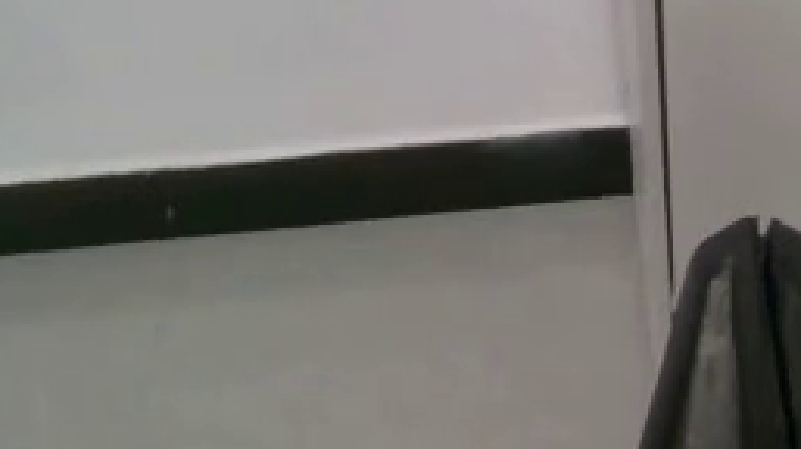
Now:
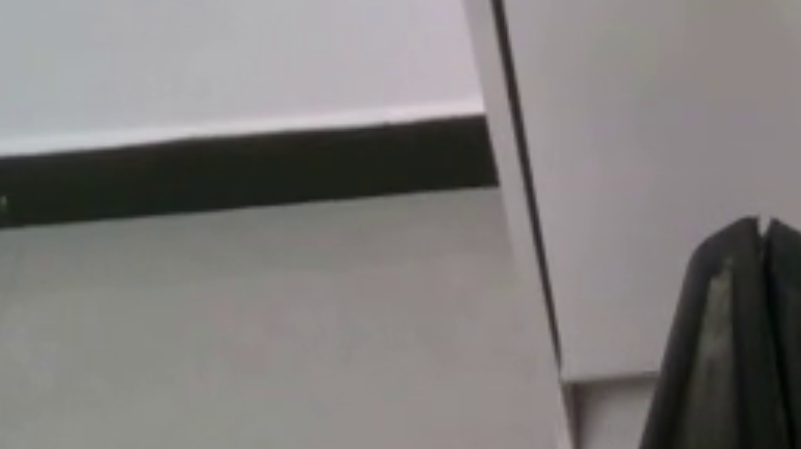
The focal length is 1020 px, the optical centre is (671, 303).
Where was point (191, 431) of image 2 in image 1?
[339, 396]
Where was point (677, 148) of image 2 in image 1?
[790, 76]
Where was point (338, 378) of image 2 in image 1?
[464, 352]
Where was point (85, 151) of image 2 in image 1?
[248, 165]
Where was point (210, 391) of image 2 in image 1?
[354, 363]
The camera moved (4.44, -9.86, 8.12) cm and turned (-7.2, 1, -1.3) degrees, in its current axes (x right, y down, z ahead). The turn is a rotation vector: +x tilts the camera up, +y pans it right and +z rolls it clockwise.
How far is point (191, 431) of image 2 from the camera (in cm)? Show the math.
In image 1: (339, 396)
Lens distortion: small
With the camera's turn undone = (339, 396) rotated by (7.2, -1, 1.3) degrees = (320, 260)
Disparity in y = 260 - 431 = -171 px
Pixels from centre = 260 - 303 = -43 px
Depth = (focal length * move down - pixels from centre * move ahead) / disparity = (1020 * (-9.86) - (-43) * 8.12) / (-171) = (-10057.2 - (-349.16)) / (-171) = -9708.04 / (-171) = 56.8 cm
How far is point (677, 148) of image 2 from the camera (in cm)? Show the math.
In image 1: (790, 76)
Lens distortion: small
With the camera's turn undone = (790, 76) rotated by (7.2, -1, 1.3) degrees = (783, -60)
Disparity in y = -60 - 148 = -208 px
Pixels from centre = -60 - 303 = -363 px
Depth = (focal length * move down - pixels from centre * move ahead) / disparity = (1020 * (-9.86) - (-363) * 8.12) / (-208) = (-10057.2 - (-2947.56)) / (-208) = -7109.64 / (-208) = 34.2 cm
